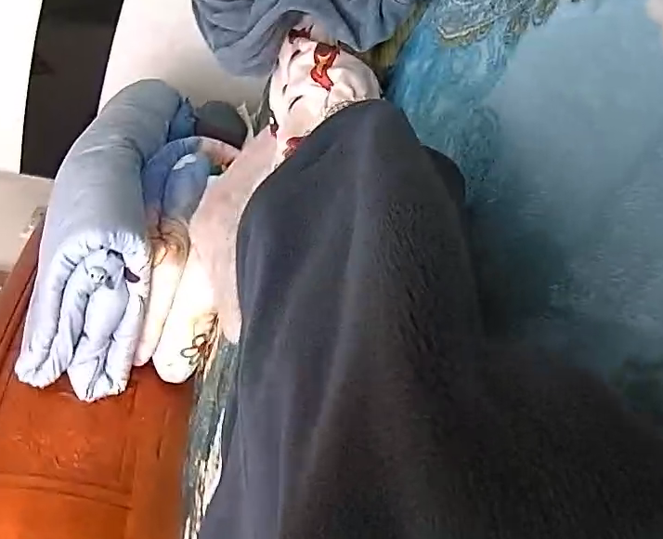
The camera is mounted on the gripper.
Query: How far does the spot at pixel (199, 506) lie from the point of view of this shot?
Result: 34 inches from the camera.
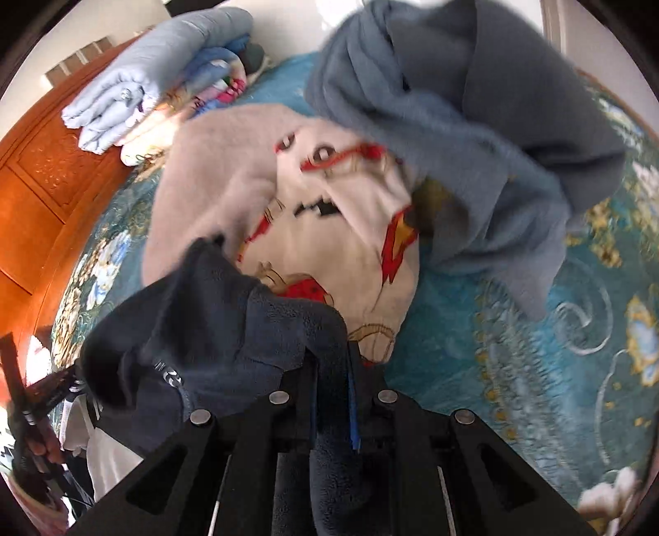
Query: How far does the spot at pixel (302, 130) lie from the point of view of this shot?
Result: 9 inches from the camera.
